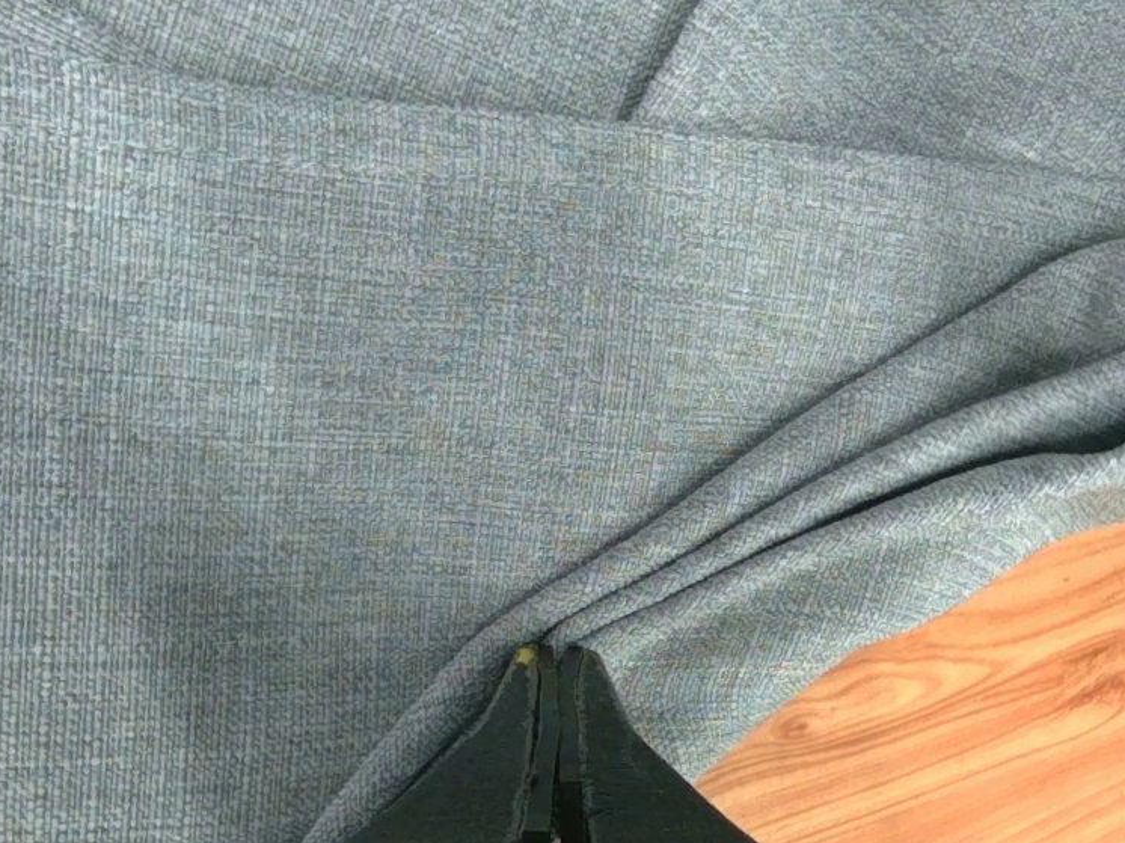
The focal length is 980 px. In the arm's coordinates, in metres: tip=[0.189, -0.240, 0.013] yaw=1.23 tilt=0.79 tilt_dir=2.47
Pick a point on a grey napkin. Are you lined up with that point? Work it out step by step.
Grey napkin: at (223, 356)
Where the gripper would land if lowered vertically: (548, 669)
Error right in the image ≈ -0.046 m
Error up in the image ≈ 0.046 m
Image right, in the arm's axes = (cos(yaw), sin(yaw)) = (cos(1.23), sin(1.23)) = (0.334, 0.942)
Image up, in the arm's axes = (-sin(yaw), cos(yaw)) = (-0.942, 0.334)
Move = error right × image right + error up × image up = -0.046 × (0.334, 0.942) + 0.046 × (-0.942, 0.334) = (-0.059, -0.028) m
Goal = tip + move = (0.189, -0.240) + (-0.059, -0.028) = (0.130, -0.268) m
Distance to move = √((-0.059)² + (-0.028)²) = 0.065 m
Lined up (within 0.02 m)? 0.065 ≥ 0.02, so no
